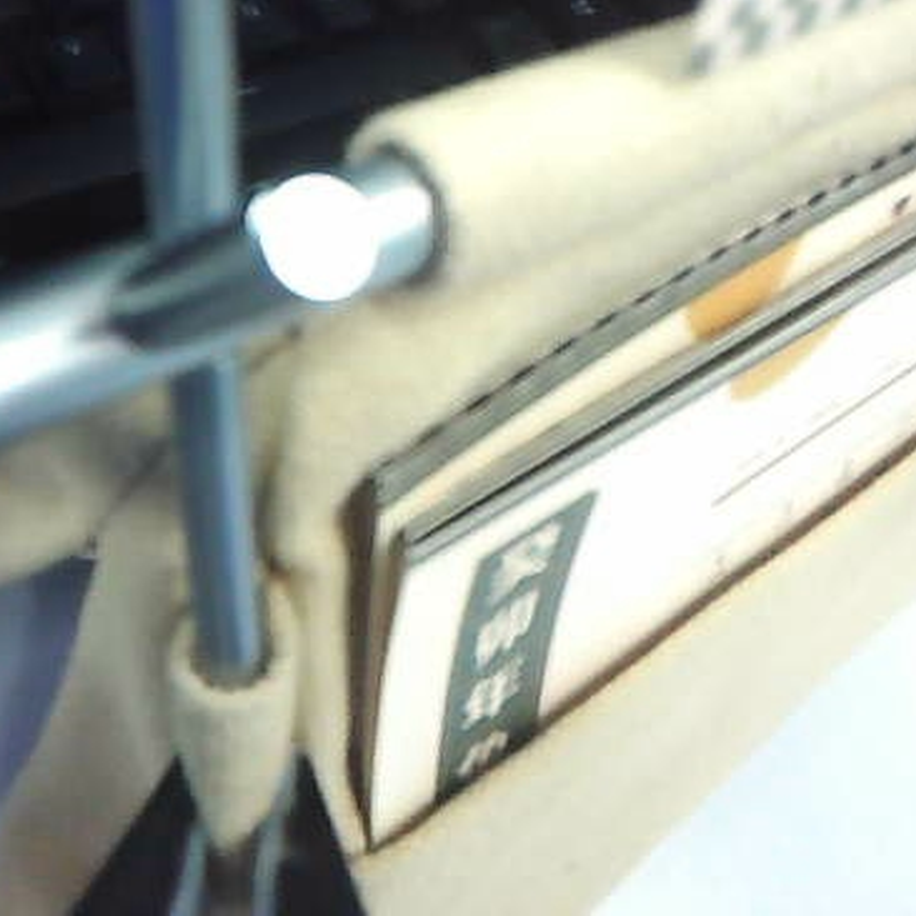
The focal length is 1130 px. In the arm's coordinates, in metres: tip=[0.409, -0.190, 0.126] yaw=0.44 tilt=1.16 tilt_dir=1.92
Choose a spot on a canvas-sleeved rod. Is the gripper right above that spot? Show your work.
Canvas-sleeved rod: pixel (186, 218)
Spot straight below the gripper: (240, 773)
Offset right in the picture ≈ -0.013 m
Offset up in the picture ≈ 0.020 m
Picture right, in the arm's axes = (cos(yaw), sin(yaw)) = (cos(0.44), sin(0.44)) = (0.905, 0.426)
Picture up, in the arm's axes = (-sin(yaw), cos(yaw)) = (-0.426, 0.905)
Move = offset right × picture right + offset up × picture up = -0.013 × (0.905, 0.426) + 0.020 × (-0.426, 0.905) = (-0.020, 0.013) m
Goal = tip + move = (0.409, -0.190) + (-0.020, 0.013) = (0.389, -0.177) m
Length of the move = √((-0.020)² + 0.013²) = 0.024 m
Lined up (within 0.02 m)? 0.024 ≥ 0.02, so no
